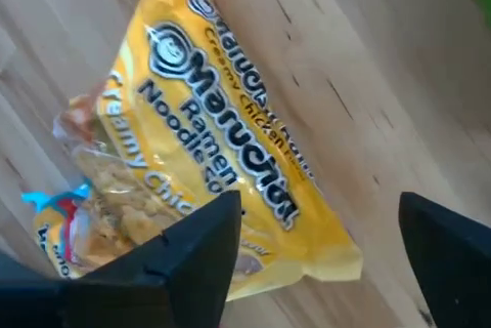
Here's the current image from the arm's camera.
(1) Relative to the TCP, is the yellow Maruchan packet seen at 176,137 off to the right?
Solution: No
(2) Would the gripper still be short of the yellow Maruchan packet seen at 176,137 after advancing 1.3 cm in the direction it points?
Solution: Yes
